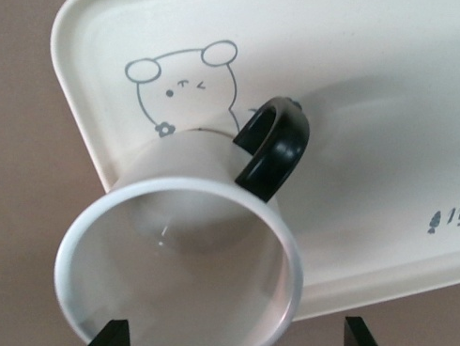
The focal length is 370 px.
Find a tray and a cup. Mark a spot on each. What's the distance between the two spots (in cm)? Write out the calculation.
Tray: pixel (409, 100), depth ≈ 21.1 cm
Cup: pixel (179, 274), depth ≈ 20.8 cm
Gap in the image plane ≈ 16.7 cm
Depth gap = 21.1 − 20.8 = 0.3 cm
Straight-line distance = √(gap in the image plane² + depth gap²) = √(16.7² + 0.3²) = 16.7 cm
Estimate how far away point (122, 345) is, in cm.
14.4
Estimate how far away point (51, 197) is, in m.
0.22
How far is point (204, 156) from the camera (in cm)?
15.8
